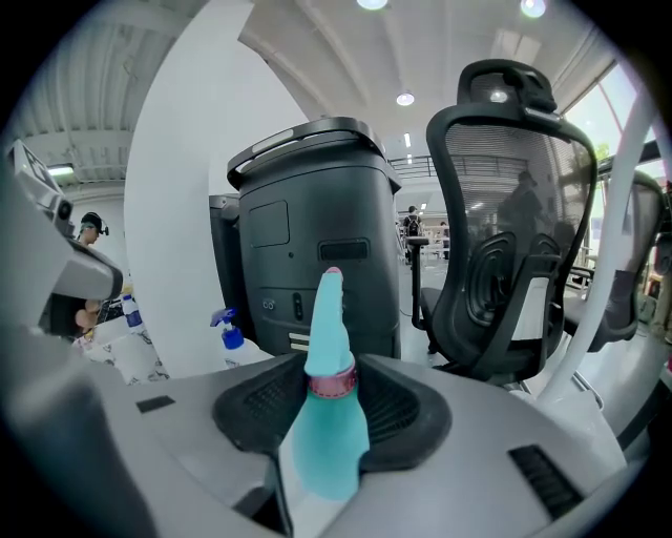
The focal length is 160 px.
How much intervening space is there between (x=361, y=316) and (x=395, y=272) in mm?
152

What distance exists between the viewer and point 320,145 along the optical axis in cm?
34.7

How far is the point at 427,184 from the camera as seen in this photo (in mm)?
4459

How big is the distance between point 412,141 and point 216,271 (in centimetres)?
639.3

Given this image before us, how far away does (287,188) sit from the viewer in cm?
39.0

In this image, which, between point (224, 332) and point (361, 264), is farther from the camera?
point (361, 264)

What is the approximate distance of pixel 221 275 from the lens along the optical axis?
65.0 centimetres

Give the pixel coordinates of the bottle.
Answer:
(326, 447)

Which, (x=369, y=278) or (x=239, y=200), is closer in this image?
(x=369, y=278)

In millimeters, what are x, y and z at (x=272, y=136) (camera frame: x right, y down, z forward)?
(-158, -342, 306)

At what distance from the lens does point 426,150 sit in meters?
4.04

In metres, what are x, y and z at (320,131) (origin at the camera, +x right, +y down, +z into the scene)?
(-0.034, -0.314, 0.282)

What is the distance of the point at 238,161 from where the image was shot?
35.4 cm

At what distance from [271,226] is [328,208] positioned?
175mm

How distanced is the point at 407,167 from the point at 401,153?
0.53 metres

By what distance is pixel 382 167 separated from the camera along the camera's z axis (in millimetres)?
372

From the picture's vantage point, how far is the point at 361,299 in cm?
40.6

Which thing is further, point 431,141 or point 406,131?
point 406,131
